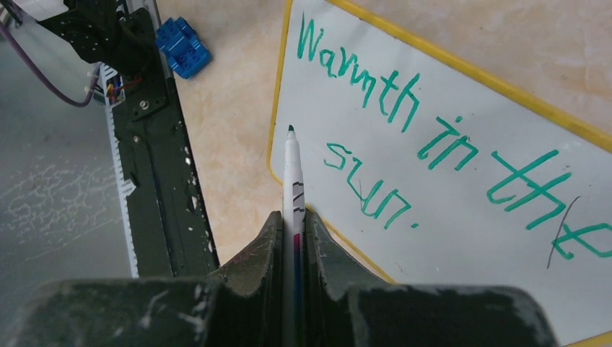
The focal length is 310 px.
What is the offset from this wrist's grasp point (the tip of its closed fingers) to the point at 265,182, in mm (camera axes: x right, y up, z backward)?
(-48, 12, -250)

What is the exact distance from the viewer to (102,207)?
46.4 cm

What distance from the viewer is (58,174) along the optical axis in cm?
50.6

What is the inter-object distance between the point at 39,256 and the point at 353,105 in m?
0.545

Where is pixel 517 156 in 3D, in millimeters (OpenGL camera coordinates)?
(120, 11, -175)

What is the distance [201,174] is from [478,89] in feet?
1.163

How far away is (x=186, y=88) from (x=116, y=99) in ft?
0.431

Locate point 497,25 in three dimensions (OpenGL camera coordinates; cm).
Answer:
(21.7, 17.0, -35.0)

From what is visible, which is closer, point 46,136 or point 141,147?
point 141,147

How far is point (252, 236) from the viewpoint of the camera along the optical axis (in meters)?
0.389

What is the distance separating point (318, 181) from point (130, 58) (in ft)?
1.169

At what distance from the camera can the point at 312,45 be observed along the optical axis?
0.238 metres

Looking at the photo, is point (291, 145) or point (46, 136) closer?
point (291, 145)

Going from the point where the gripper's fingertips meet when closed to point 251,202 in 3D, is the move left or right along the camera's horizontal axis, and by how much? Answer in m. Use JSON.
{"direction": "left", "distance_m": 0.066}

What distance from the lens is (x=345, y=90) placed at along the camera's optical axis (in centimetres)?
23.8

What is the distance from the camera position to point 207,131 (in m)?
0.442

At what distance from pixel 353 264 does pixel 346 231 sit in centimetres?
23.9

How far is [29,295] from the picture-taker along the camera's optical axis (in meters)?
0.472

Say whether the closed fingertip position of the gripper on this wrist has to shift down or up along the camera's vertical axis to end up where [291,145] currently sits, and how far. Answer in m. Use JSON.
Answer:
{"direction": "up", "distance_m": 0.036}

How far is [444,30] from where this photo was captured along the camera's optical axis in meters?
0.367

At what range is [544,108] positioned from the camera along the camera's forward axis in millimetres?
156

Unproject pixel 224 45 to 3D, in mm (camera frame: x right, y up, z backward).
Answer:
(-122, 193, -463)

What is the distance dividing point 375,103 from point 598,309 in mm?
184

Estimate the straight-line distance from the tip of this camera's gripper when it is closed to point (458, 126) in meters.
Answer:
0.118

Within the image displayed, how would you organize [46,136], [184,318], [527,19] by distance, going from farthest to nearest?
[46,136] → [527,19] → [184,318]

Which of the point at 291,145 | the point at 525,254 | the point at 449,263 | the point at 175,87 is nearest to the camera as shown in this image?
the point at 291,145

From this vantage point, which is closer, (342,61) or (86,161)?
(342,61)
